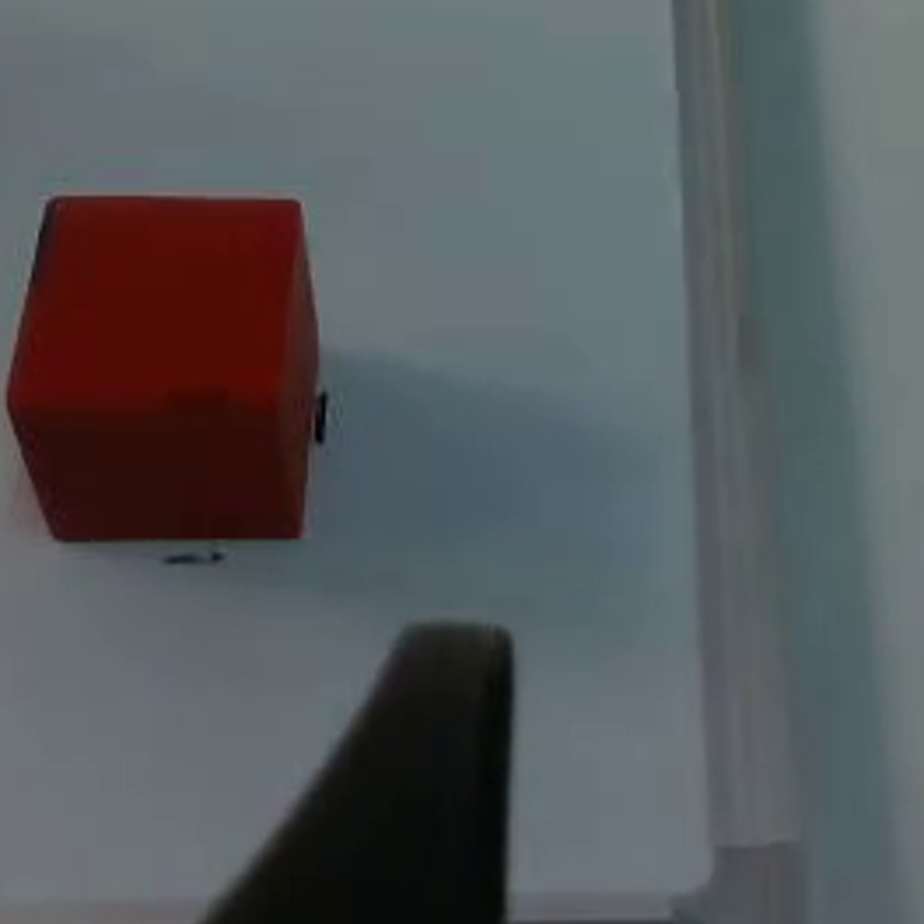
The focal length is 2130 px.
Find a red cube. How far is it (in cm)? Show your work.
Pixel: (162, 365)
Endpoints: (164, 197), (164, 540)
Apparent size = 540 − 197 = 343 px
Physical size ≈ 6.8 cm
Depth = focal length × physical size / apparent size = 2130 × 6.8 / 343 = 42.2 cm
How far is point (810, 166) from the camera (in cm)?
49.9
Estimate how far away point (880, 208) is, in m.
0.49
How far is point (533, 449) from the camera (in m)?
0.44
